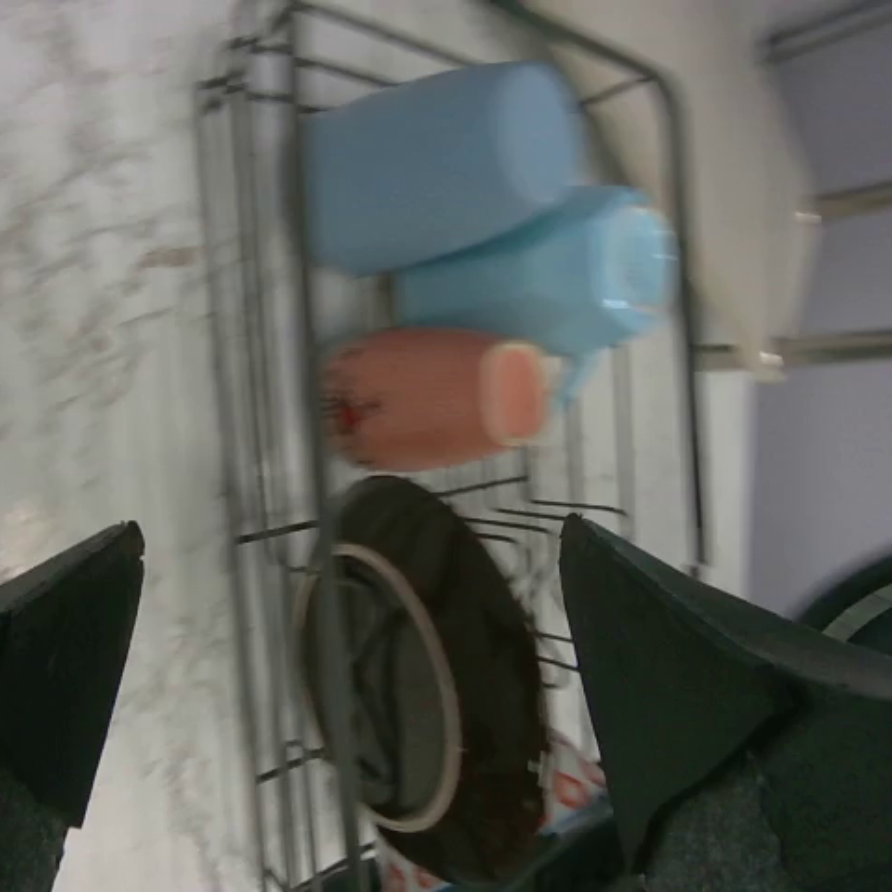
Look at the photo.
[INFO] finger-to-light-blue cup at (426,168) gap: 7.3 inches
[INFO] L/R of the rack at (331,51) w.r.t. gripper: left
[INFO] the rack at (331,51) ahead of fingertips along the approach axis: 12.2 inches
